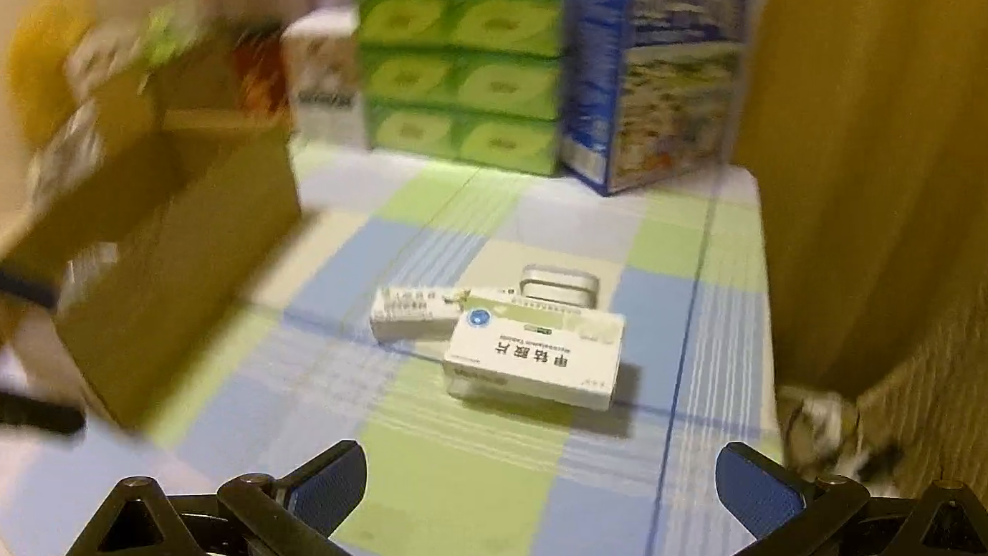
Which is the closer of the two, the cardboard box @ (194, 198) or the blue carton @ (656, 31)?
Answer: The cardboard box.
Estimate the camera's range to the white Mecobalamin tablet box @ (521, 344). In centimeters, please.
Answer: 38.8 cm.
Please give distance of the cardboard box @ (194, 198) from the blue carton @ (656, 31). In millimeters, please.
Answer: 493 mm.
